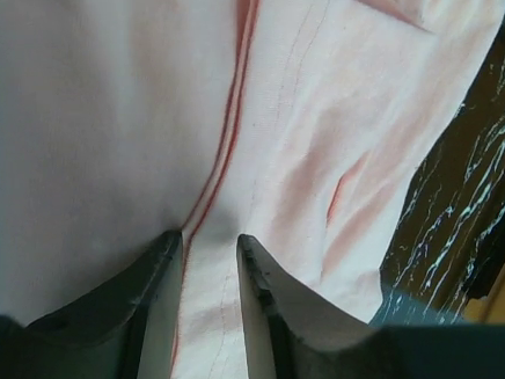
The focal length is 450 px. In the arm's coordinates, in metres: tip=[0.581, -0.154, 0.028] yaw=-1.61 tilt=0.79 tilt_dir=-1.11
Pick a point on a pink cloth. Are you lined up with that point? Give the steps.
Pink cloth: pixel (218, 68)
Where the gripper would land if lowered vertically: (194, 233)
Gap right in the picture ≈ 0.013 m
Gap up in the picture ≈ 0.054 m
Picture right, in the arm's axes = (cos(yaw), sin(yaw)) = (cos(-1.61), sin(-1.61)) = (-0.039, -0.999)
Picture up, in the arm's axes = (-sin(yaw), cos(yaw)) = (0.999, -0.039)
Move = gap right * picture right + gap up * picture up = 0.013 * (-0.039, -0.999) + 0.054 * (0.999, -0.039) = (0.053, -0.015) m
Goal = tip + move = (0.581, -0.154) + (0.053, -0.015) = (0.634, -0.169) m
Distance to move = sqrt(0.053^2 + (-0.015)^2) = 0.055 m
Lined up (within 0.02 m)? 0.055 >= 0.02, so no
